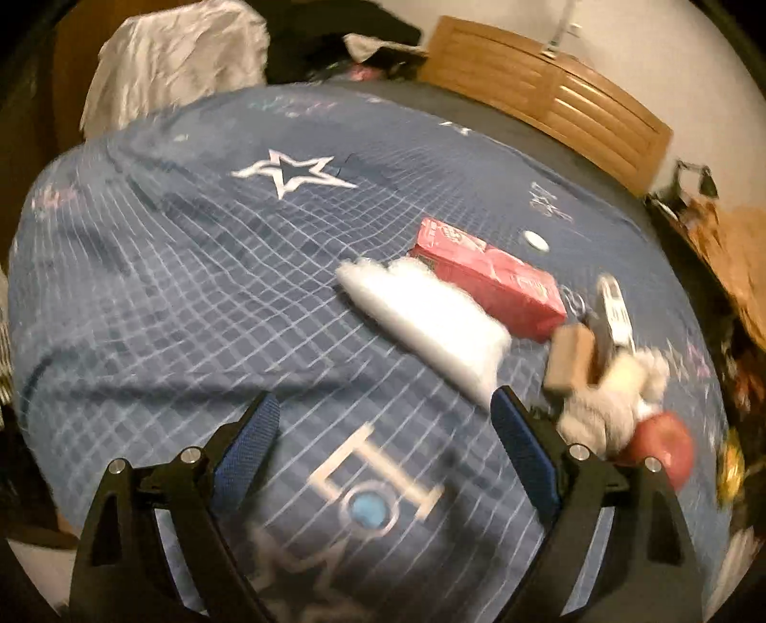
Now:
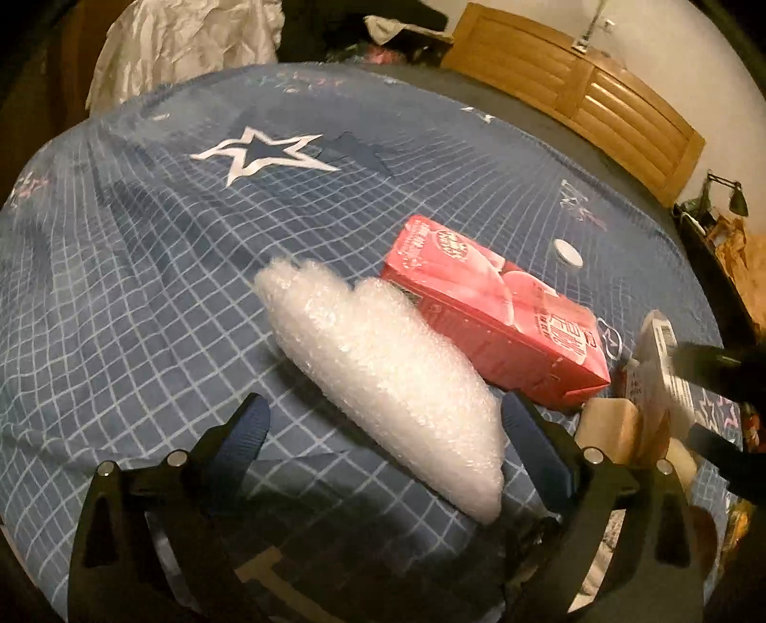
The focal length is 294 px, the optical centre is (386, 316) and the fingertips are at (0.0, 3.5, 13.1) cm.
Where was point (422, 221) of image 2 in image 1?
[431, 220]
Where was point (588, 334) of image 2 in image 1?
[548, 287]
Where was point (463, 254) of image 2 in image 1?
[459, 239]
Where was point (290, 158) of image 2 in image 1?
[317, 177]
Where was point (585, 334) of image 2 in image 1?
[545, 287]
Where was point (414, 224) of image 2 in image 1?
[427, 222]
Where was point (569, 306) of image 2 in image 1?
[533, 271]
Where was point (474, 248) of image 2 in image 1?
[465, 236]
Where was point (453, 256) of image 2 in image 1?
[453, 241]
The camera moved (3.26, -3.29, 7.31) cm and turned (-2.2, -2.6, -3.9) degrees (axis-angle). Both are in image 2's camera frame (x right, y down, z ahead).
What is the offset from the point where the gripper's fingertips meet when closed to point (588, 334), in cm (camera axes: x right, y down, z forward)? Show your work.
Match in image 1: (548, 287)
Lens distortion: too large to triangulate
Estimated depth ≈ 13.8 cm
Right of the camera ≈ 11.4 cm
Down from the camera ≈ 1.0 cm
From the fingertips = (right, down, depth) - fingertips = (11.4, 1.0, 13.8) - (0.0, 3.5, 13.1) = (11.4, -2.5, 0.7) cm
If I closed now, would that point be between the fingertips? no
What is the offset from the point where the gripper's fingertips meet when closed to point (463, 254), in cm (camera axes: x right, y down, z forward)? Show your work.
Match in image 1: (459, 239)
Lens distortion: small
Without the rotation = (459, 239) rotated by (2.2, 2.6, 3.9) degrees = (480, 231)
Parallax in y = 231 - 254 = -23 px
Pixels from centre = 231 - 316 = -85 px
Depth = (focal length · move down - pixels from centre · move ahead) / parallax = (294 · (-3.29) - (-85) · 7.31) / (-23) = (-967.26 - (-621.35)) / (-23) = -345.91 / (-23) = 15.0 cm
Right of the camera ≈ 4.1 cm
Down from the camera ≈ -3.3 cm
From the fingertips = (right, down, depth) - fingertips = (4.1, -3.3, 15.0) - (0.0, 3.5, 13.1) = (4.1, -6.8, 1.9) cm
If I closed now, would that point be between the fingertips? no
